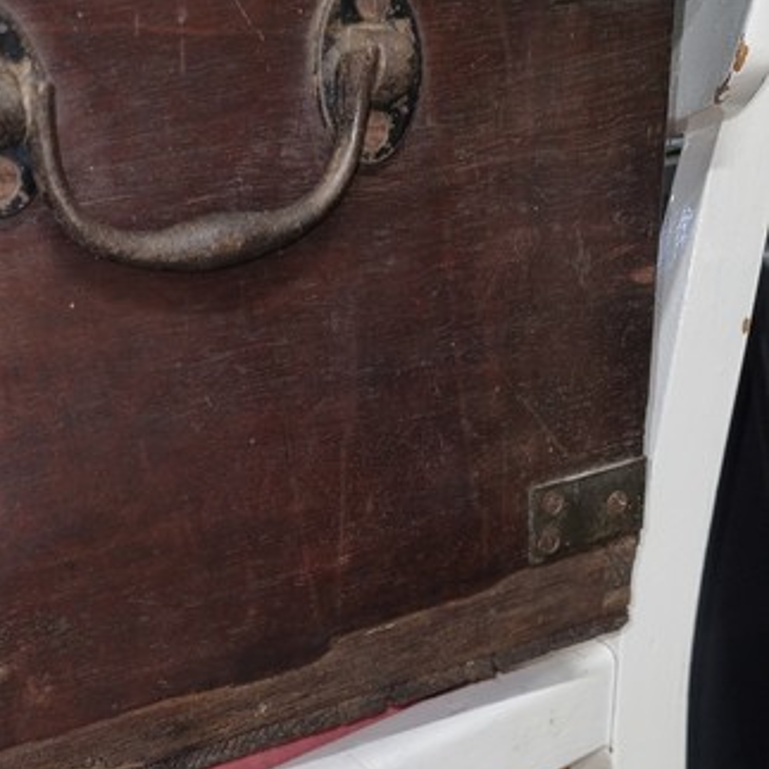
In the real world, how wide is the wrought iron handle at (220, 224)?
99 mm
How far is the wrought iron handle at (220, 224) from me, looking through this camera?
632 mm
